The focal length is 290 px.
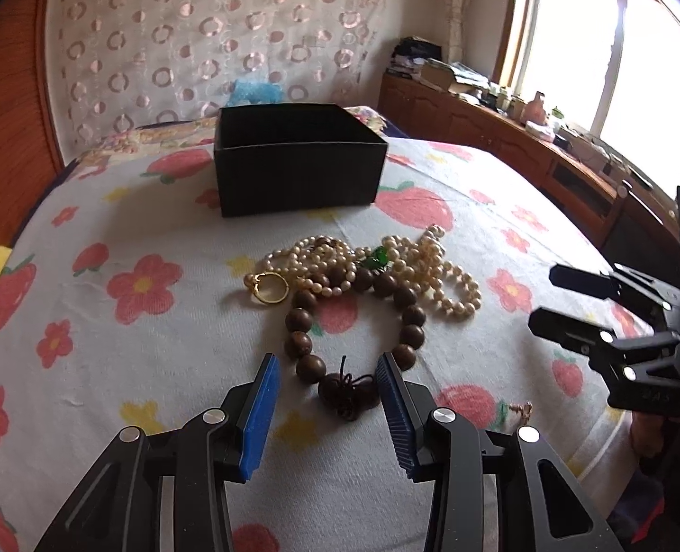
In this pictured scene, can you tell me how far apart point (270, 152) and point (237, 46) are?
6.552ft

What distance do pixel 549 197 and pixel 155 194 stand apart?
4.688 ft

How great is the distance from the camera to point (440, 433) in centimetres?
6.9

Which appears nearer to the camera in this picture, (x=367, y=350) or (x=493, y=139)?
(x=367, y=350)

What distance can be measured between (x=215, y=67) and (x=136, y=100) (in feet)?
1.899

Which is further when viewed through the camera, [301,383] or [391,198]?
[391,198]

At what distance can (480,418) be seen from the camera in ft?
0.413

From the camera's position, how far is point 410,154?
13.76 inches

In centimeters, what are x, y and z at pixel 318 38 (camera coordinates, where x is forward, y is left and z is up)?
(152.4, 13.1, 165.6)

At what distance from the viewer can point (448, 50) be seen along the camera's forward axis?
1.524 m

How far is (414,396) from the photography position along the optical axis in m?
0.086

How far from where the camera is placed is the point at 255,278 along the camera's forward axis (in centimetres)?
16.0

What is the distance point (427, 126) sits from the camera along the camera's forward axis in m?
1.666

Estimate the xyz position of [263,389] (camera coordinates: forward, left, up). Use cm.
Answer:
(9.0, 2.5, -3.8)

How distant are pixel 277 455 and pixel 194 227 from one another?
167mm

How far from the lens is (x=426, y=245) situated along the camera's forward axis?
186mm

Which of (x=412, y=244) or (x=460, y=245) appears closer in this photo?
(x=412, y=244)

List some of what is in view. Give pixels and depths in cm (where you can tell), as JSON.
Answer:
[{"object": "gold ring", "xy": [271, 288]}, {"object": "wooden cabinet", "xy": [543, 155], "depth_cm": 100.8}, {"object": "black open box", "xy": [299, 174], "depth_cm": 20.0}, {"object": "green bead", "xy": [380, 255], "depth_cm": 17.7}, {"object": "dark tassel knot", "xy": [349, 395], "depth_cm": 11.7}, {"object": "brown wooden bead bracelet", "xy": [304, 324]}]
